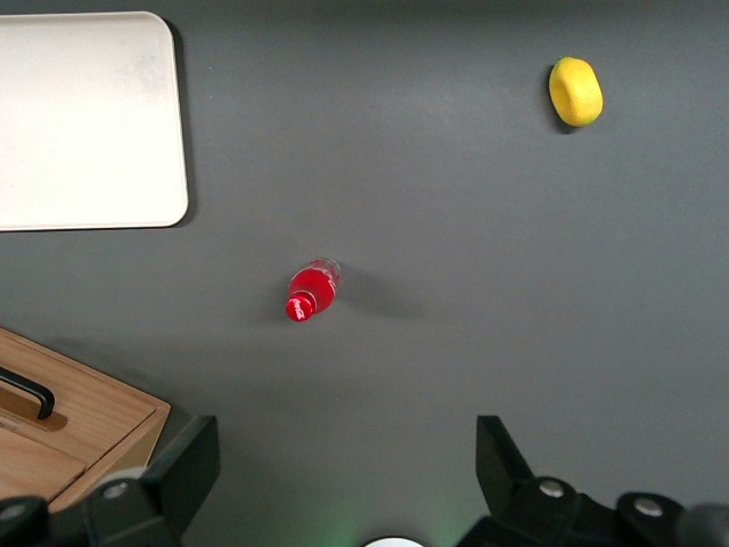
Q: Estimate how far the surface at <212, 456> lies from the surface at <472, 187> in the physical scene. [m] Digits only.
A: 0.528
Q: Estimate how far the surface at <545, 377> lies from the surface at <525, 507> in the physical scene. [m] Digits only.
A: 0.612
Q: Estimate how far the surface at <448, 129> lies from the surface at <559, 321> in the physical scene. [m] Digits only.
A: 0.316
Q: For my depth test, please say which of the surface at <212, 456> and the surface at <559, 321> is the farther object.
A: surface at <559, 321>
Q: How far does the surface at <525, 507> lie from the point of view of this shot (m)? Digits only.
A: 0.088
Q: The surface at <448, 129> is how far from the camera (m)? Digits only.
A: 0.586
